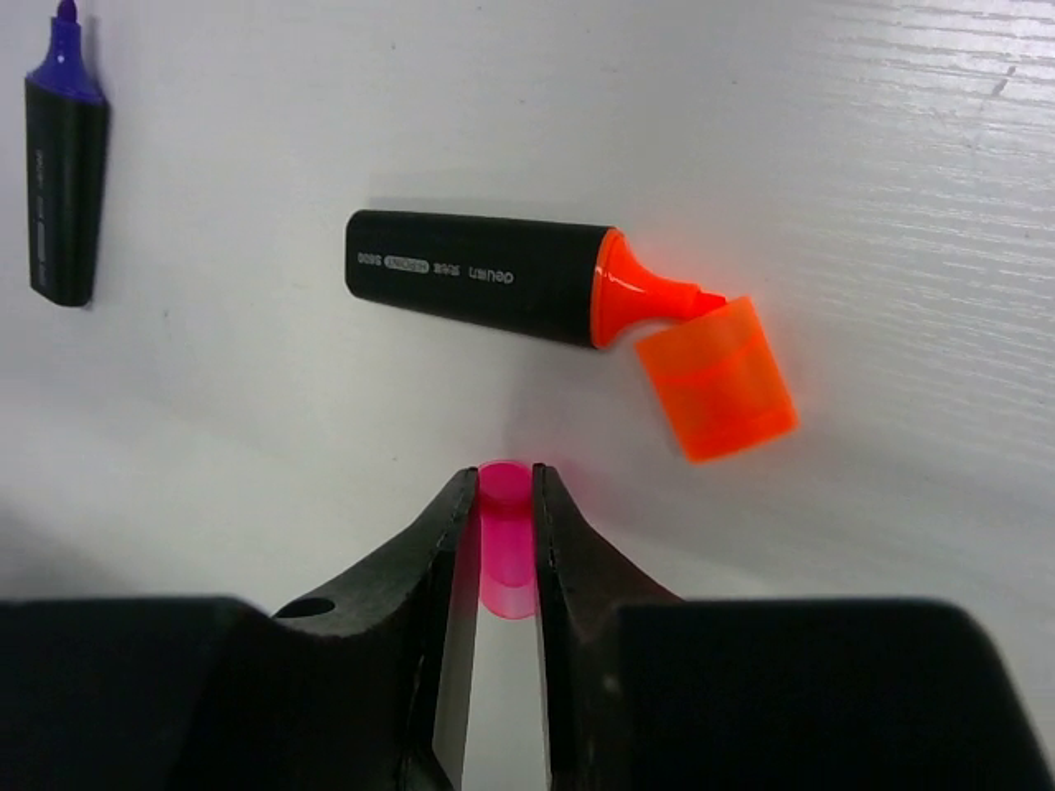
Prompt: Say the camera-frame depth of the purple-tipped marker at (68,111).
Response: about 203 mm

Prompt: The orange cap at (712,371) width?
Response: about 26 mm

